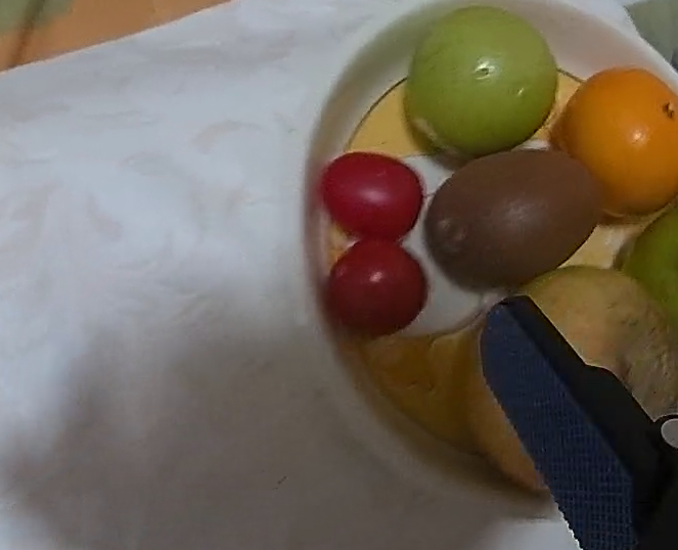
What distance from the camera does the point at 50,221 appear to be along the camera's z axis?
0.201 meters

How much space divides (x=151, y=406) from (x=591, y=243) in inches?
6.90

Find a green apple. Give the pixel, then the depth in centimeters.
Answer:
(479, 77), 19.7 centimeters

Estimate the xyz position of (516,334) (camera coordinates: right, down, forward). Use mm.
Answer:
(31, 11, 107)

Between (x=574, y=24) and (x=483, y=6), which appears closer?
(x=483, y=6)

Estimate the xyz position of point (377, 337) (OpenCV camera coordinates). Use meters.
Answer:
(0.013, 0.021, 0.213)

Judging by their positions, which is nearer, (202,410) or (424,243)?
(202,410)

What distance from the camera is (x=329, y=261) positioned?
20.8 cm

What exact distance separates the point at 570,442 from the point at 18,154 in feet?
0.654

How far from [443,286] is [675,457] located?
0.151 meters

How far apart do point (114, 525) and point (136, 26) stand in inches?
12.32

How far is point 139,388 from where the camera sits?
19.8 cm

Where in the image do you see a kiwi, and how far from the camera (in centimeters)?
(514, 218), 18.5 centimeters

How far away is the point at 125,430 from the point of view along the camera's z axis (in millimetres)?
194

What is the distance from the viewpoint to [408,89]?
22.0 cm

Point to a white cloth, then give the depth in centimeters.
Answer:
(17, 259), 19.6 centimeters

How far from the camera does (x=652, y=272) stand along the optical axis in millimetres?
207

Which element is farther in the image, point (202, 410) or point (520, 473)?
point (202, 410)

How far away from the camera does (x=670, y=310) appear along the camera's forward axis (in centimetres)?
20.1

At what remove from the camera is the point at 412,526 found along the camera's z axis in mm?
209
